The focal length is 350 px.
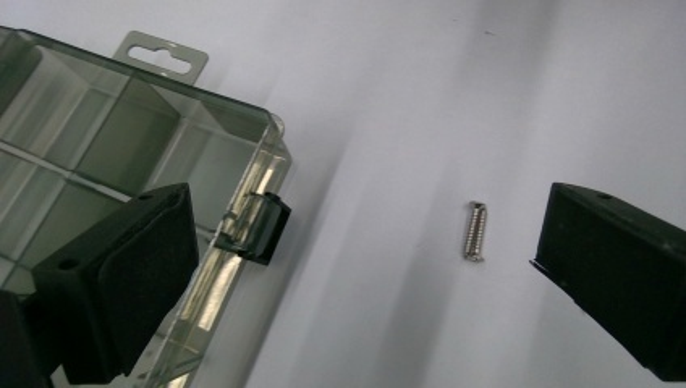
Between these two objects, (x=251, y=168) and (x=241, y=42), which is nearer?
(x=251, y=168)

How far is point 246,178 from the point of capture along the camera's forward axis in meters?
0.12

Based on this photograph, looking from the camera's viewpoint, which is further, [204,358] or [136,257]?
[204,358]

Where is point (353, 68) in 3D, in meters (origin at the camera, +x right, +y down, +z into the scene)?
(0.006, -0.064, 0.180)

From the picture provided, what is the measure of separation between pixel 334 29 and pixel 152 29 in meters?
0.10

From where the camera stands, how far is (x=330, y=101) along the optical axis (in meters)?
0.18

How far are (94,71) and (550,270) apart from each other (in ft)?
0.64

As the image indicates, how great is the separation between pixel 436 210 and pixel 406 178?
20 millimetres

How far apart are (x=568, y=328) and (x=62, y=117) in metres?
0.26

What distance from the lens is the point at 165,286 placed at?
2.97 inches

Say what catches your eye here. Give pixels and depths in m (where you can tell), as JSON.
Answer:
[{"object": "small metal screw", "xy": [476, 231], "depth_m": 0.151}, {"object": "smoky clear organizer box", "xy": [146, 154]}]

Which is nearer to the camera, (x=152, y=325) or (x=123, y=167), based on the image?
(x=152, y=325)

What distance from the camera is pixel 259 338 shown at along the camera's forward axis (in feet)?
0.48

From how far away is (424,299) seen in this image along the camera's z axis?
0.15m

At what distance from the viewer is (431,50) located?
17.9 cm

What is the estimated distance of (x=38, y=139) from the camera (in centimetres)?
18.0

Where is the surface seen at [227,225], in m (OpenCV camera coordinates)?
(-0.040, 0.011, 0.121)

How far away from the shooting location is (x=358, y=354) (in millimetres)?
143
